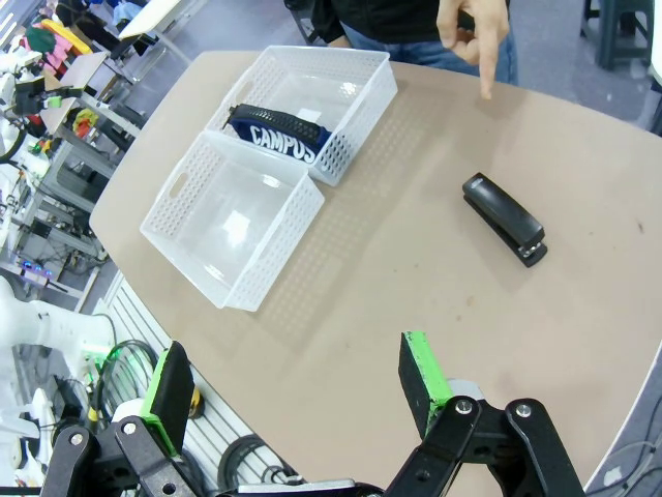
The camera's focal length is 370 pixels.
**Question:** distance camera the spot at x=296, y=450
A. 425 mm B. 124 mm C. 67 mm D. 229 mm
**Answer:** A.

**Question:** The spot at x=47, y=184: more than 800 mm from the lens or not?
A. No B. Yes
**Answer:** B.

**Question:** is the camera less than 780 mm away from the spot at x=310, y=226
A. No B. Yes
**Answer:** B.

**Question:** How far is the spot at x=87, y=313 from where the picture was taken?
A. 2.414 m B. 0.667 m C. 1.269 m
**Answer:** A.

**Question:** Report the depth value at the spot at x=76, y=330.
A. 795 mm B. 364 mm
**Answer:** A.

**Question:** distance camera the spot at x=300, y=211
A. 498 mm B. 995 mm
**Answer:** A.

